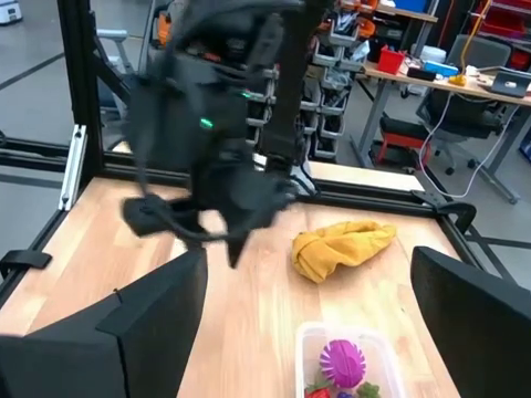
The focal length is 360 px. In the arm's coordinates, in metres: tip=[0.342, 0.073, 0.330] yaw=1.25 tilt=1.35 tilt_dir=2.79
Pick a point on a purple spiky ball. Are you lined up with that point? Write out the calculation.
Purple spiky ball: pixel (342, 359)
Going straight down, the gripper lands: below the image
Error right in the image ≈ 0.116 m
Error up in the image ≈ 0.167 m
Image right, in the arm's axes = (cos(yaw), sin(yaw)) = (cos(1.25), sin(1.25)) = (0.315, 0.949)
Image up, in the arm's axes = (-sin(yaw), cos(yaw)) = (-0.949, 0.315)
Move = error right × image right + error up × image up = 0.116 × (0.315, 0.949) + 0.167 × (-0.949, 0.315) = (-0.122, 0.163) m
Target = tip + move = (0.342, 0.073) + (-0.122, 0.163) = (0.220, 0.236) m
Distance to move = √((-0.122)² + 0.163²) = 0.204 m
Lined up (within 0.02 m)? 0.204 ≥ 0.02, so no
